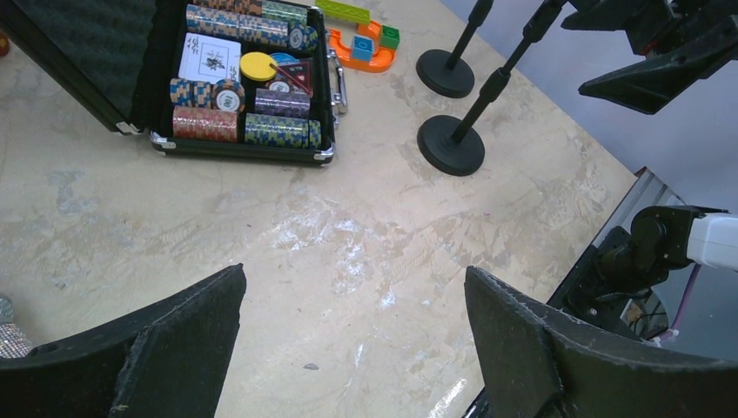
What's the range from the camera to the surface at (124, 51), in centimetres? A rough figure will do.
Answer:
41 centimetres
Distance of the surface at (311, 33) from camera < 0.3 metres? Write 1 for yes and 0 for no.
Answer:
0
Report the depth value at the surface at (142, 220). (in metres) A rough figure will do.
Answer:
0.39 metres
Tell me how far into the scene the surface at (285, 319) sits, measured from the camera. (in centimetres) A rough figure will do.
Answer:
38 centimetres
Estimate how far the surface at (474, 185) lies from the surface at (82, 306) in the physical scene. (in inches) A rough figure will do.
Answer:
19 inches
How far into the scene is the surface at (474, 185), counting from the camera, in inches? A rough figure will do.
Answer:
22 inches
